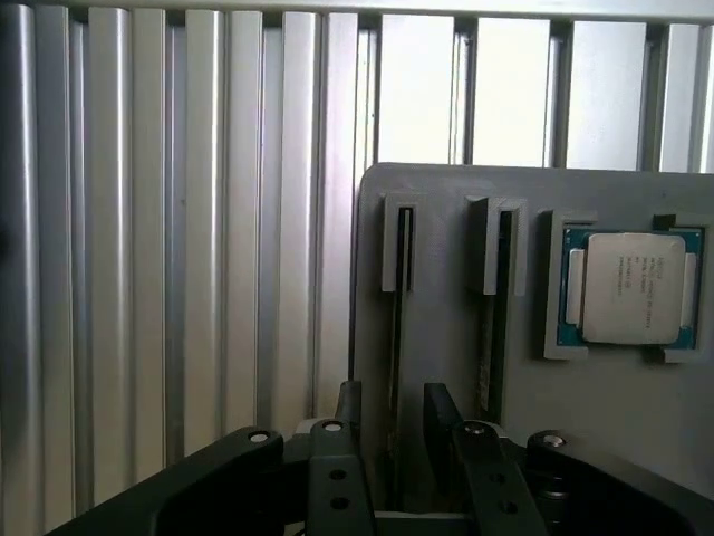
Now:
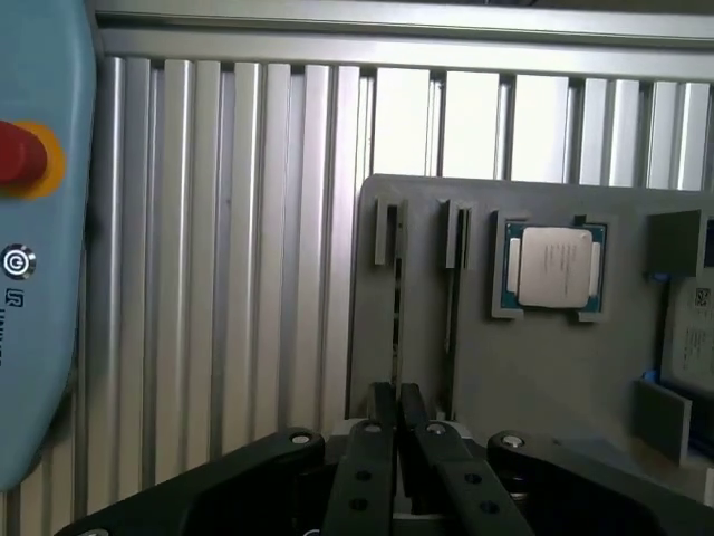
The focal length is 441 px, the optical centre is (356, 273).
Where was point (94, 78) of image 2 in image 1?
out of view
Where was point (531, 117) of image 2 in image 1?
[594, 81]
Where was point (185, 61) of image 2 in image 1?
[117, 10]
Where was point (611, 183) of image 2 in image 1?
[703, 170]
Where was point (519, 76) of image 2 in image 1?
[577, 23]
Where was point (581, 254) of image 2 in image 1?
[670, 269]
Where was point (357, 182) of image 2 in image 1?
[357, 170]
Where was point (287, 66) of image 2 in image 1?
[258, 14]
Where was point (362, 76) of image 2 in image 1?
[360, 28]
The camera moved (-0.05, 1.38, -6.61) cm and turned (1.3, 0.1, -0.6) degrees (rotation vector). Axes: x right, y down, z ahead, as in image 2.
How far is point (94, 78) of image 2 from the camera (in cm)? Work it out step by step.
Match in image 1: out of view, so can't triangulate
Estimated depth ~ 21.4 cm
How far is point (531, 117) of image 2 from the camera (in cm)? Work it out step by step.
Match in image 1: (594, 81)
Lens distortion: small
Corrected for the turn = (594, 81) rotated by (-1.3, -0.1, 0.6) degrees = (593, 95)
Shift in x = 593 - 531 = 62 px
Pixels from centre = 593 - 356 = 237 px
Depth = (focal length * move right - pixels from centre * move ahead) / shift = (441 * (-0.05) - 237 * (-6.61)) / 62 = (-22.05 - (-1566.57)) / 62 = 1544.52 / 62 = 24.9 cm
